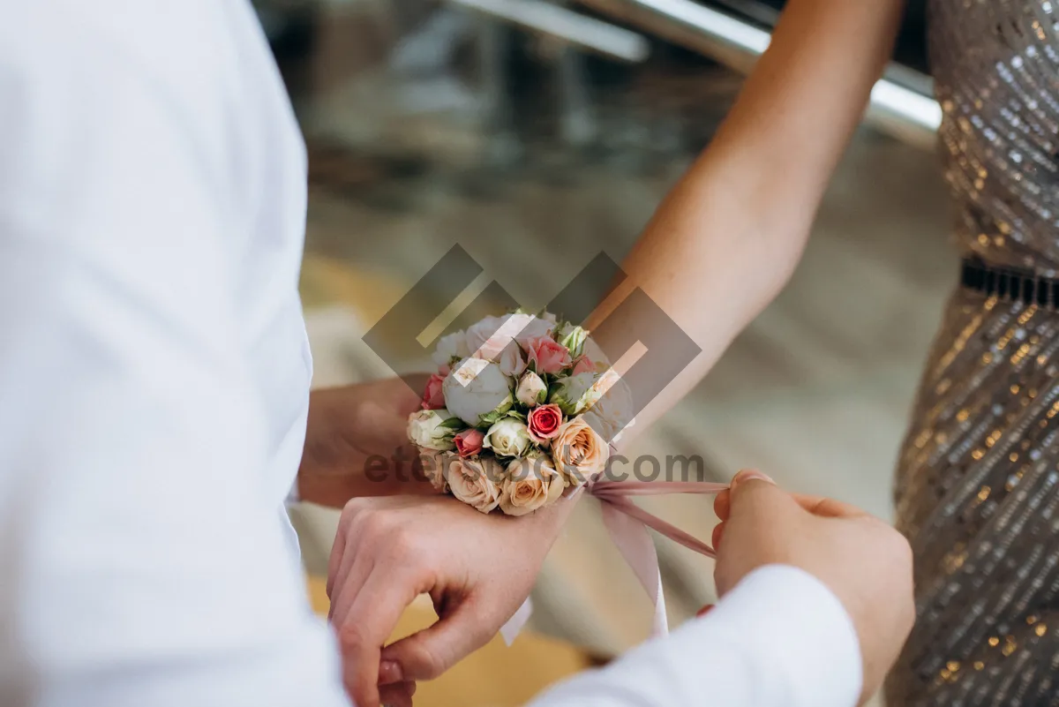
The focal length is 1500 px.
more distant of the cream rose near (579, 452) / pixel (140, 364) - The cream rose near (579, 452).
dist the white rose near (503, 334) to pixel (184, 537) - 275 mm.
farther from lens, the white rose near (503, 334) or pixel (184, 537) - The white rose near (503, 334).
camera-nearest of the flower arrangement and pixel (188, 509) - Pixel (188, 509).
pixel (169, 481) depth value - 557 mm.
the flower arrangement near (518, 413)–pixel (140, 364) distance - 275 mm.
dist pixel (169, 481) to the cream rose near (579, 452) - 284 mm.
